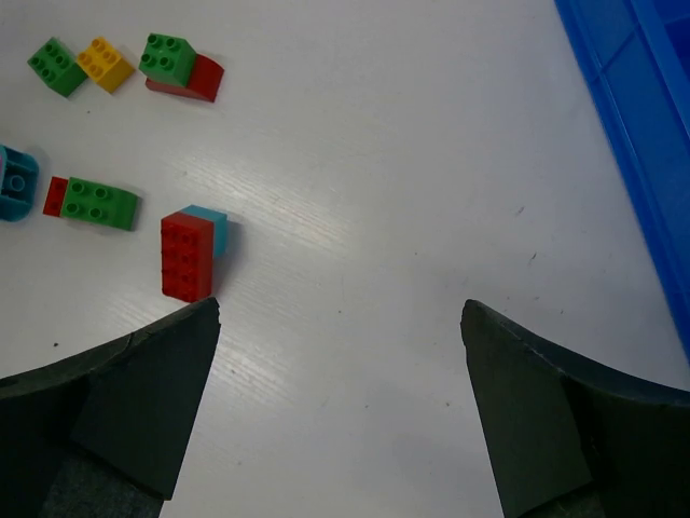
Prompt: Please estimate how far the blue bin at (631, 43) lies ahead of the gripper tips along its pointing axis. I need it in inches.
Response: Roughly 7.4 inches

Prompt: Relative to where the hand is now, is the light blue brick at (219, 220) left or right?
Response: Left

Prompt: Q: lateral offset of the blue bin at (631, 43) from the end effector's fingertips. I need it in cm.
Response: Right: 17.6 centimeters

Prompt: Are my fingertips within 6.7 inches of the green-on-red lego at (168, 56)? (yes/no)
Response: No

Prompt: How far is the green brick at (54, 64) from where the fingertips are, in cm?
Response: Roughly 38.1 centimeters

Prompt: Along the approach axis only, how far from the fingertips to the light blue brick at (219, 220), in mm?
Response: Roughly 144 millimeters

